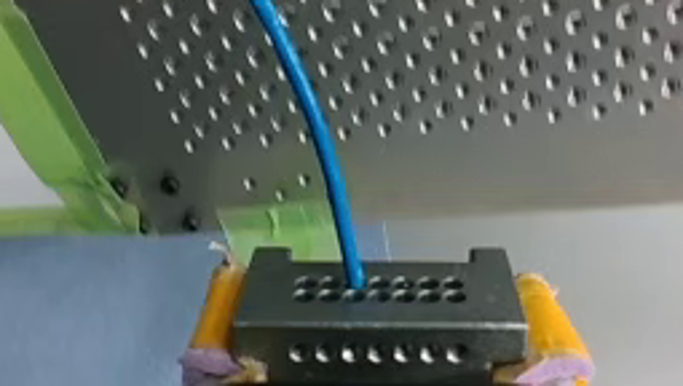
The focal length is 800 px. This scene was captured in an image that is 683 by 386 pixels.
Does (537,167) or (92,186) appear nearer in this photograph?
(537,167)

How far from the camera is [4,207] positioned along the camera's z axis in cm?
46.6

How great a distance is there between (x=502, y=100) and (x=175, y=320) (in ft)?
1.130

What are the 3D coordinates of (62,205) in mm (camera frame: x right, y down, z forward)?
(-155, 7, 456)

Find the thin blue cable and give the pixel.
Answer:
[282, 41]

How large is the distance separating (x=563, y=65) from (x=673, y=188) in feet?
0.320

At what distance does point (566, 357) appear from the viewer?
11.1 centimetres

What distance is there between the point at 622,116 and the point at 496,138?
5.8 centimetres

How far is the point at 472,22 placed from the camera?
33.7cm

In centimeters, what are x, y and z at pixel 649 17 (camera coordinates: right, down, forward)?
(12.6, -7.2, 32.5)

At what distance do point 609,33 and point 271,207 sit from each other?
0.642 ft

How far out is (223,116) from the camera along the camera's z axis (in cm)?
39.1

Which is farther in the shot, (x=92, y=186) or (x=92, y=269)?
(x=92, y=269)

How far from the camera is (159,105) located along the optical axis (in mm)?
391

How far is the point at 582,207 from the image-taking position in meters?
0.410

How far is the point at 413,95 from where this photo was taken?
0.370m

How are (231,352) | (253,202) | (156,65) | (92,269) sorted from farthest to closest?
(92,269)
(253,202)
(156,65)
(231,352)

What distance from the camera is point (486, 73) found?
0.357 meters

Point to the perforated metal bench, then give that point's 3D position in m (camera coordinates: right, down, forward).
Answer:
(601, 36), at (0.111, -0.067, 0.339)
